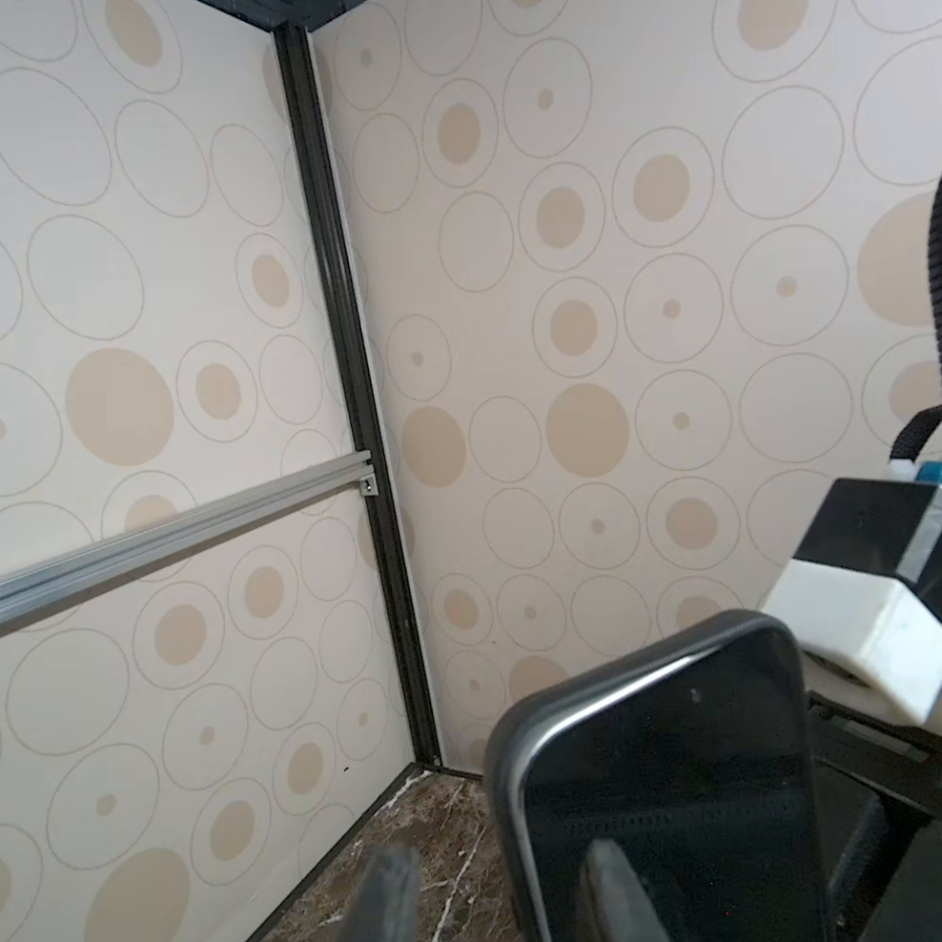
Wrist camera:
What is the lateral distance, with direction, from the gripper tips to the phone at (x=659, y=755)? 0.032 m to the right
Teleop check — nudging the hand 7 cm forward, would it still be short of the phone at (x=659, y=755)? no
